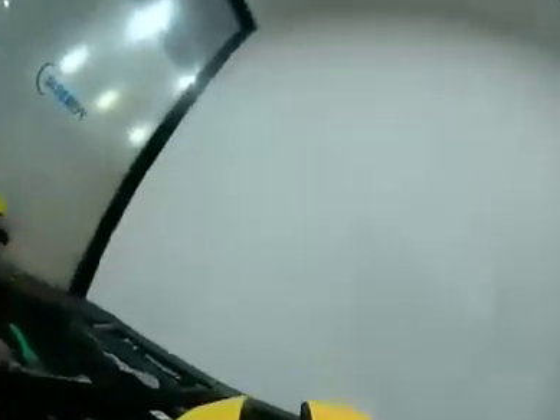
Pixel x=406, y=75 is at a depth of 93 cm.
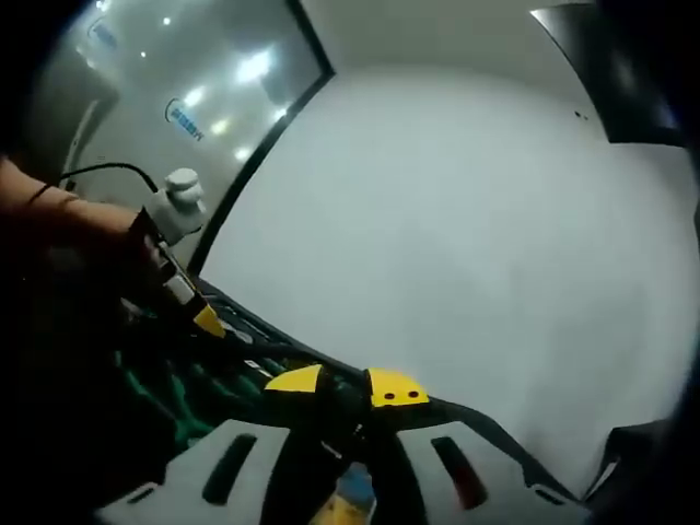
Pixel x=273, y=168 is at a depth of 100 cm.
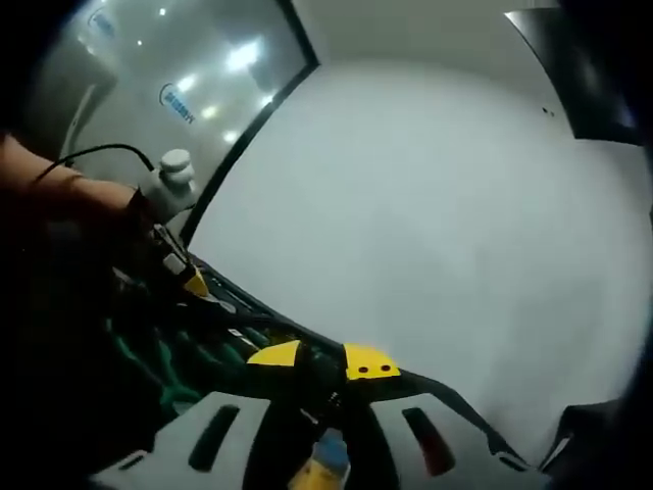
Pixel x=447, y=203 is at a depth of 63 cm.
